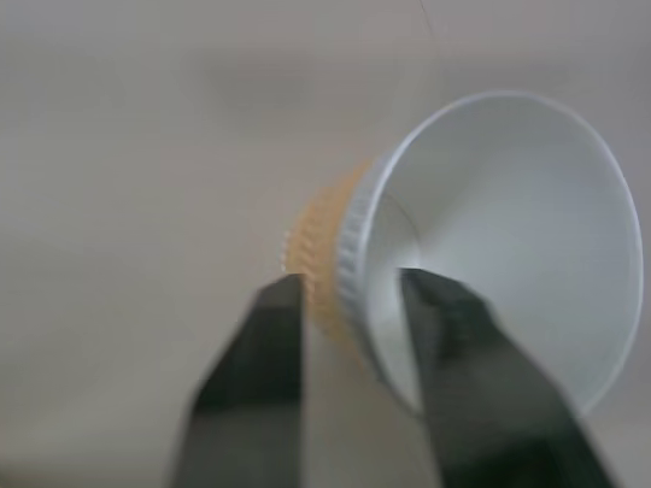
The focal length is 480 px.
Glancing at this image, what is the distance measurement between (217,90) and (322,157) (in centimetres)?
4.8

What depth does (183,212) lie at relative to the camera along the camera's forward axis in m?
0.167

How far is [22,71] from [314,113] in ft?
0.336

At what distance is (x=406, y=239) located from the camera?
0.578 feet

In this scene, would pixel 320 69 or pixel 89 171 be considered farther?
pixel 320 69

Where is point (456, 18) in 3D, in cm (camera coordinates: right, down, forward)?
(6.2, -10.7, 22.7)

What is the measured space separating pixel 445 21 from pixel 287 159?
4.23 inches

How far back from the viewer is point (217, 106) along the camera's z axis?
6.84 inches

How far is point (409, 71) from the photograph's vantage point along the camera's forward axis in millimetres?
214

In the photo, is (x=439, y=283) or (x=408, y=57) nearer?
(x=439, y=283)

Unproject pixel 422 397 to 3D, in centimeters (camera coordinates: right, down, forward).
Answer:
(1.5, 2.4, 7.4)

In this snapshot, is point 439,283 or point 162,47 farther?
point 162,47

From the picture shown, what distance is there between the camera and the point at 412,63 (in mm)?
215

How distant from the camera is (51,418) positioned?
5.76 inches

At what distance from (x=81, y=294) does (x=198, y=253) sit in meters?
0.040

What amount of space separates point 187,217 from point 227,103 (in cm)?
4.6

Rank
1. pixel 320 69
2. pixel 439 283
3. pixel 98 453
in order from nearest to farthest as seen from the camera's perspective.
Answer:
pixel 439 283 → pixel 98 453 → pixel 320 69

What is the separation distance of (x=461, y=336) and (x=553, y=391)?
14 mm

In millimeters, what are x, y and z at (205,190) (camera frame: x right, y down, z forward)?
(-44, -19, 171)

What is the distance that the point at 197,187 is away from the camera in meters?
0.170

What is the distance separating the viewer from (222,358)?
71mm

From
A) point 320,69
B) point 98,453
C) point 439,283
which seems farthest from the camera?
point 320,69

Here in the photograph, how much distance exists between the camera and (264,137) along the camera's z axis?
18.3cm
